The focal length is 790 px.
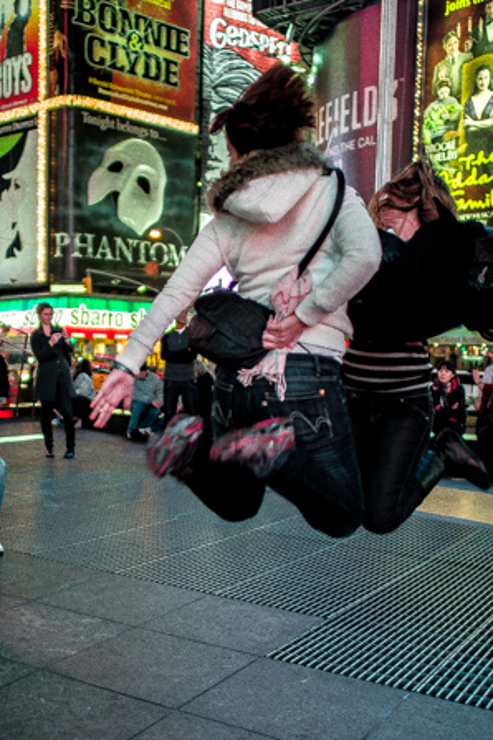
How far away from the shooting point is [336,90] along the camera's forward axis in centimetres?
2989

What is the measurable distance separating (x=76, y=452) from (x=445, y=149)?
19.1m

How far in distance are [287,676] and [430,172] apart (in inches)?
93.1

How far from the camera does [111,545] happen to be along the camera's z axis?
6173 millimetres

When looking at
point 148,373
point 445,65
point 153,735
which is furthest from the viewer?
point 445,65

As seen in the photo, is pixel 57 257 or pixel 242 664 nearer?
pixel 242 664

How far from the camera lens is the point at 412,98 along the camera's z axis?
1055 inches

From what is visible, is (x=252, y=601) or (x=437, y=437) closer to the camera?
(x=437, y=437)

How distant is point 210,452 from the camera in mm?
2435

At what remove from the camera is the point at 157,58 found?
38.3m

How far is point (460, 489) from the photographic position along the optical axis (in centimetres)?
933

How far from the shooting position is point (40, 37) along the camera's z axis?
35.6 m

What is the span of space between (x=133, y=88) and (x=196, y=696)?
3731 centimetres

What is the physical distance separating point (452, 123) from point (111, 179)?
17516 millimetres

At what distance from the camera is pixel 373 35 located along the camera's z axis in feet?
94.0

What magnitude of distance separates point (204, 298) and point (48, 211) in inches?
1403

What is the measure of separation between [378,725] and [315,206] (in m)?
2.17

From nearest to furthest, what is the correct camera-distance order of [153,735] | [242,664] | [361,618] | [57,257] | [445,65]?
[153,735]
[242,664]
[361,618]
[445,65]
[57,257]

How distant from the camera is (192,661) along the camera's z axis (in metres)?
3.86

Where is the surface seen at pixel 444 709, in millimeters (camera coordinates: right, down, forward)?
(857, 1471, 3470)

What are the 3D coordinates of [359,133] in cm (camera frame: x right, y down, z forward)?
(409, -855, 2852)

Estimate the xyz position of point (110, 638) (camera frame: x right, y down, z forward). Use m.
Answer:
(-0.72, 1.40, 4.14)

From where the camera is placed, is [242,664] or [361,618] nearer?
[242,664]
